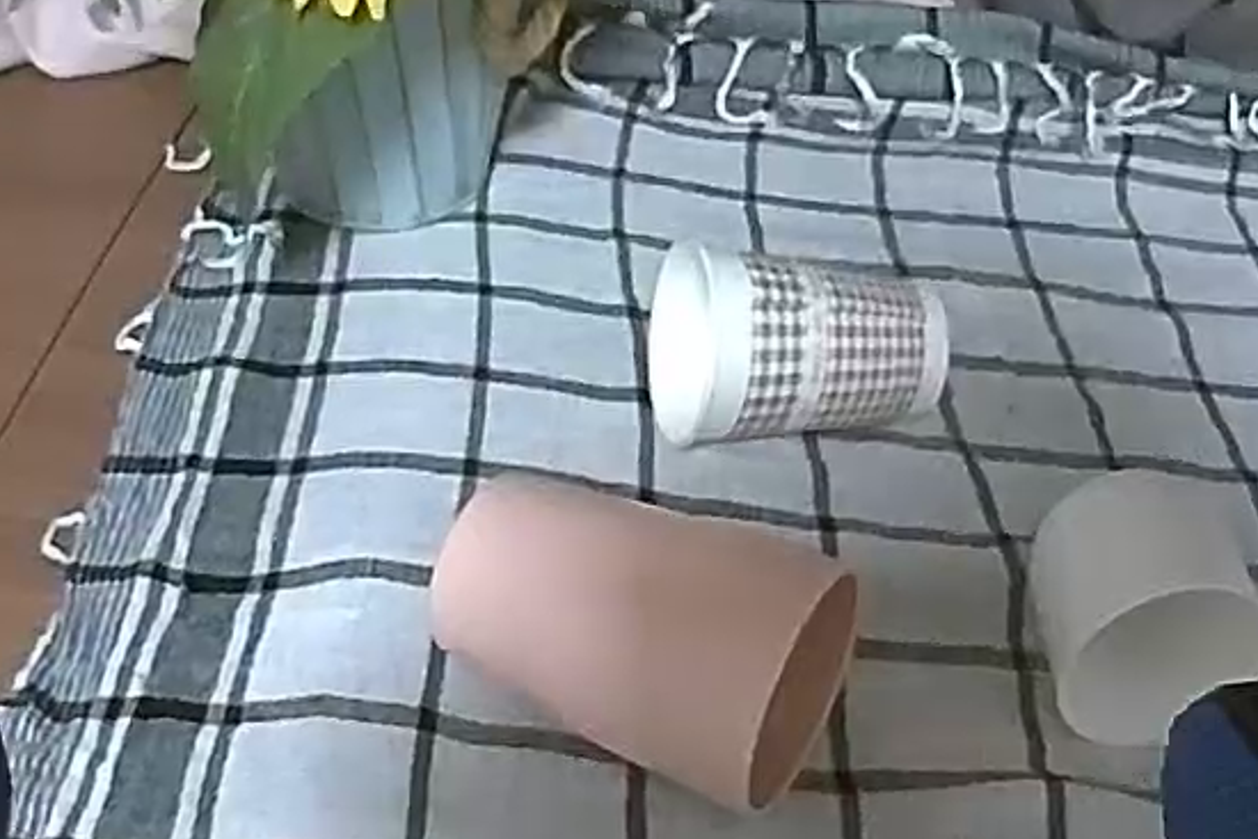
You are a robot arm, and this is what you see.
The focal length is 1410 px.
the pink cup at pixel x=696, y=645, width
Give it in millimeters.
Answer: 66
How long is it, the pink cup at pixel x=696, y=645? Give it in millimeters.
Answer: 117
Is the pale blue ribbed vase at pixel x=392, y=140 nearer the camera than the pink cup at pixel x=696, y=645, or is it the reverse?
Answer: pink cup
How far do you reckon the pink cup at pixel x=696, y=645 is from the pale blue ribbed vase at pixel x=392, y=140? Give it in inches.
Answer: 11.5
